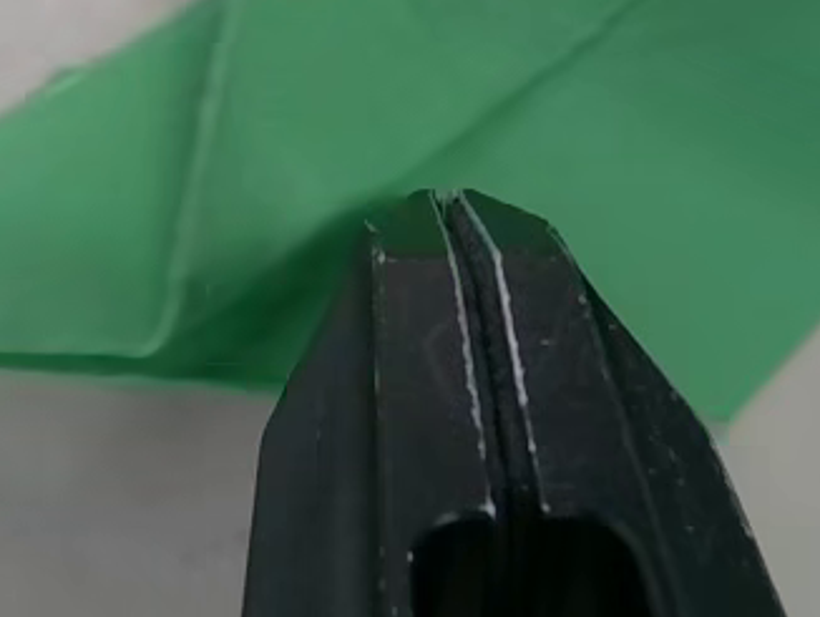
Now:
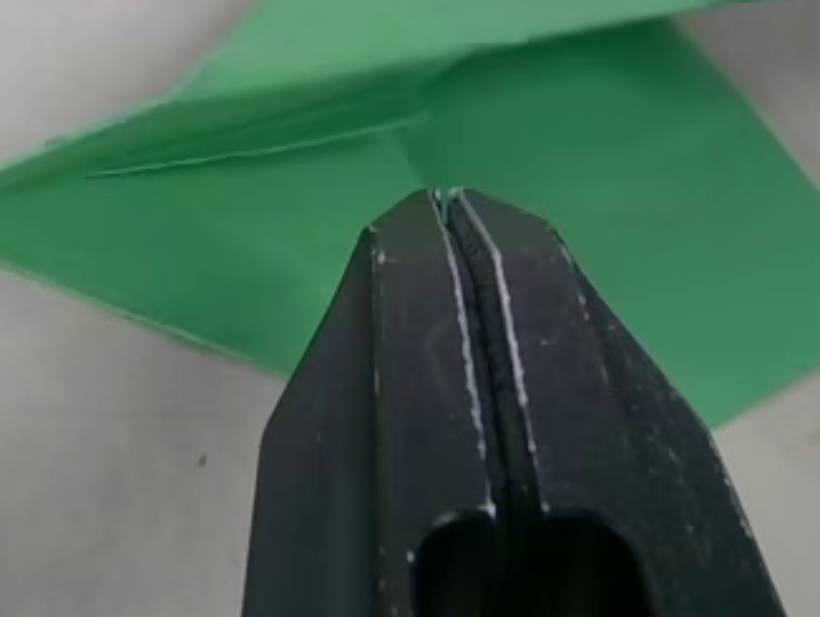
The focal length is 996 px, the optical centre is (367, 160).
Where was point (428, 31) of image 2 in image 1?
moved
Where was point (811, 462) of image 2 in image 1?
out of view
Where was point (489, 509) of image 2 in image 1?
on the gripper
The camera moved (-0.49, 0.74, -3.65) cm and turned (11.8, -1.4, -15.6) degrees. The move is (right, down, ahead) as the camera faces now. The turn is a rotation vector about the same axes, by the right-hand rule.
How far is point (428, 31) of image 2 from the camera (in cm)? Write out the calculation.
Match in image 1: it moved, so can't triangulate
Depth ≈ 15.1 cm
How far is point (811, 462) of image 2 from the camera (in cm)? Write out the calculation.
Match in image 1: out of view, so can't triangulate
Depth ≈ 15.1 cm
